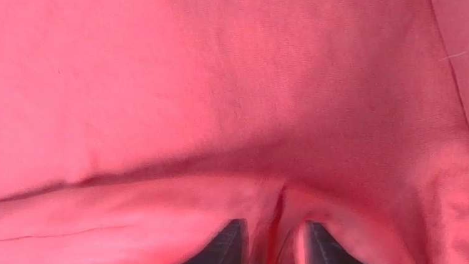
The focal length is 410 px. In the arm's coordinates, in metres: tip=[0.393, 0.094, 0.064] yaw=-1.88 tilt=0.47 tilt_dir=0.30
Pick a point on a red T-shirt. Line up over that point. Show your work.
Red T-shirt: pixel (165, 79)
Spot straight below the gripper: (306, 171)
Gap right in the picture ≈ -0.067 m
Gap up in the picture ≈ 0.039 m
Picture right, in the arm's axes = (cos(yaw), sin(yaw)) = (cos(-1.88), sin(-1.88)) = (-0.304, -0.953)
Picture up, in the arm's axes = (-sin(yaw), cos(yaw)) = (0.953, -0.304)
Move = gap right · picture right + gap up · picture up = -0.067 · (-0.304, -0.953) + 0.039 · (0.953, -0.304) = (0.058, 0.052) m
Target = tip + move = (0.393, 0.094) + (0.058, 0.052) = (0.451, 0.146) m
Distance to move = √(0.058² + 0.052²) = 0.078 m
Lined up before the move (within 0.02 m)? 0.078 ≥ 0.02, so no
